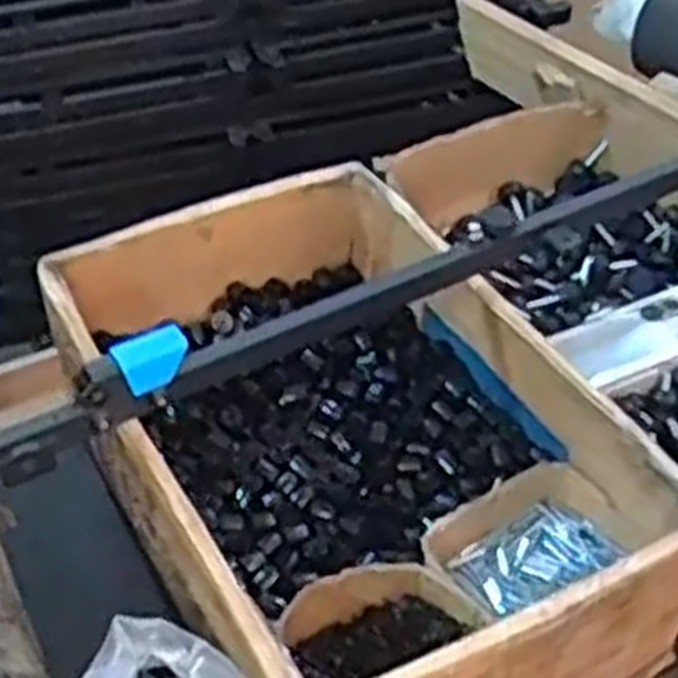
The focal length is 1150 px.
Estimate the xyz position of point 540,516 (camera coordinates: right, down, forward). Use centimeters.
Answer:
(17.1, 15.1, 99.7)

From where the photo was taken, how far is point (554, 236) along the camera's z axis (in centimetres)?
102.8

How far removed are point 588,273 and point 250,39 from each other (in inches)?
30.80

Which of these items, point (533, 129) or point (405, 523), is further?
point (533, 129)

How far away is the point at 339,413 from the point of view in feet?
3.52

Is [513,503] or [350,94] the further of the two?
[350,94]

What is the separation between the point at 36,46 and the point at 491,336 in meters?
1.02

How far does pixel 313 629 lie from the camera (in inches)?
35.82

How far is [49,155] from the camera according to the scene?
1.82 metres

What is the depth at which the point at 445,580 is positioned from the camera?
0.89m

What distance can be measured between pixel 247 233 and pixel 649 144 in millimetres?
486

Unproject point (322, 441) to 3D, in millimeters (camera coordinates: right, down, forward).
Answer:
(-15, 93, 1060)

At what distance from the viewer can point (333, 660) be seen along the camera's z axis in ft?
2.94

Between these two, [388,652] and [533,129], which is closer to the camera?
[388,652]

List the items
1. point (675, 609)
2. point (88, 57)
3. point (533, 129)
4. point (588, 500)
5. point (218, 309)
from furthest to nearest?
point (88, 57) > point (533, 129) > point (218, 309) > point (588, 500) > point (675, 609)

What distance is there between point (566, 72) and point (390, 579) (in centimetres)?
71.2

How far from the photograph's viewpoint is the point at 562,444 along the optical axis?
989 millimetres

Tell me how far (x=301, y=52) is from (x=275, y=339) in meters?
0.89

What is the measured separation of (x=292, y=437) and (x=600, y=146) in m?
0.54

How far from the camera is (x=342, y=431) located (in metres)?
1.06

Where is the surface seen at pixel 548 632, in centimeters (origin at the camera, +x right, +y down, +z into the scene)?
(13.8, 19.4, 77.6)

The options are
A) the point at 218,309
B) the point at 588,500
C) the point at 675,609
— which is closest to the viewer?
the point at 675,609

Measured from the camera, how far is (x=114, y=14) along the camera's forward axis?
1728mm
